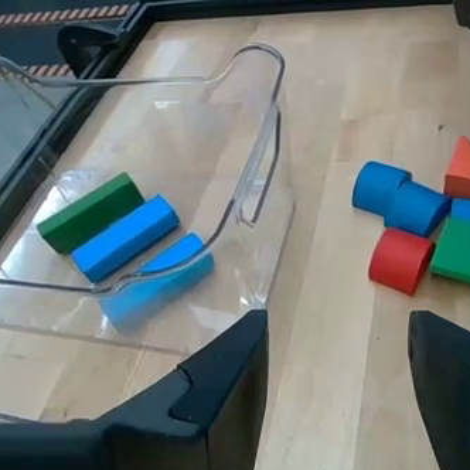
The maximum extent of the short blue block located at x=109, y=249 is roughly 7 centimetres.
The span of the short blue block located at x=109, y=249 from edge to edge is 3 centimetres.
